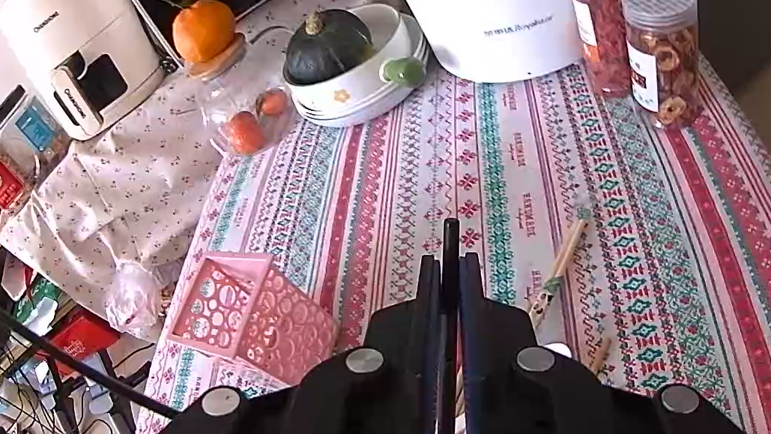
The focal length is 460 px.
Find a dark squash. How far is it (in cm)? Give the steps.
Pixel: (330, 42)
Endpoints: (286, 57), (369, 30)
Size in the image = sqrt((369 - 286)^2 + (57 - 30)^2) = 87 px
Real size ≈ 9.7 cm
Depth = focal length * real size / size in the image = 460 * 9.7 / 87 = 51.3 cm
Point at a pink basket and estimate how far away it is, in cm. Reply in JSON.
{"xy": [276, 323], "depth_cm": 27.9}
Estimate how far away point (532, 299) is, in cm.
30.8
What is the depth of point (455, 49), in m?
0.452
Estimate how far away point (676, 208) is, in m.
0.313
